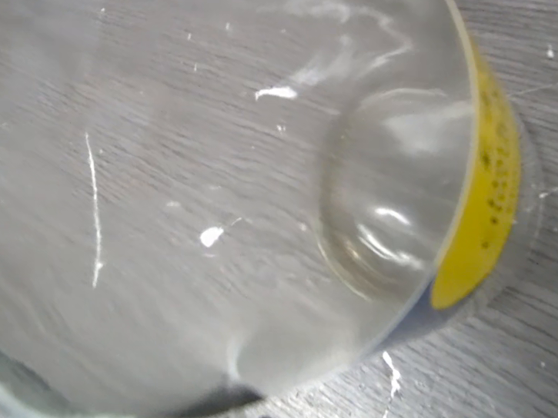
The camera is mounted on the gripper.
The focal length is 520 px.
Looking through the camera, the spot at (517, 2) is about 16 cm away.
The camera is separated from the spot at (521, 306) by 15 cm.
The spot at (494, 34) has a depth from the camera of 16 cm.
In camera coordinates, the spot at (525, 136) has a depth of 15 cm.
The camera's distance to the spot at (526, 269) comes out to 15 cm.
